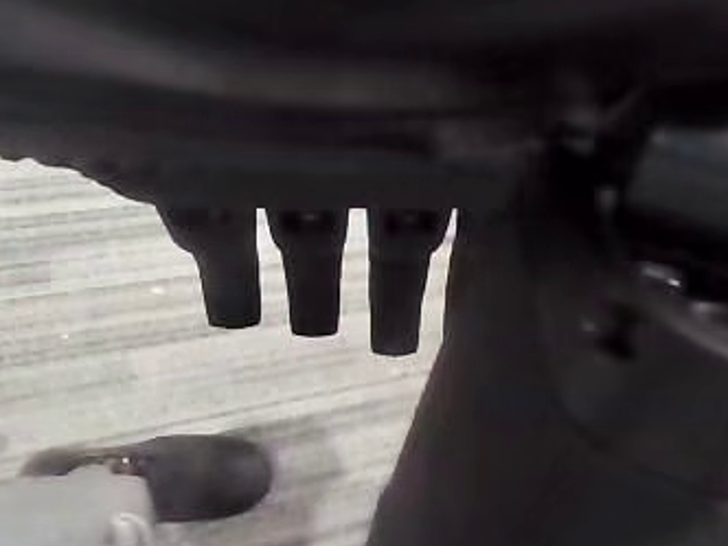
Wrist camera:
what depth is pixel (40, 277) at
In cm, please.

61.8 cm

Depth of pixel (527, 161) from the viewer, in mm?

63 mm

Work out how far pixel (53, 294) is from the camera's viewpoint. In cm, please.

61.8 cm

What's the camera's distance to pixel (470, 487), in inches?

2.7 in

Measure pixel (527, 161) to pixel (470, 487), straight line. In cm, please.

3.4 cm

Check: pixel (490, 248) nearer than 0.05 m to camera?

no

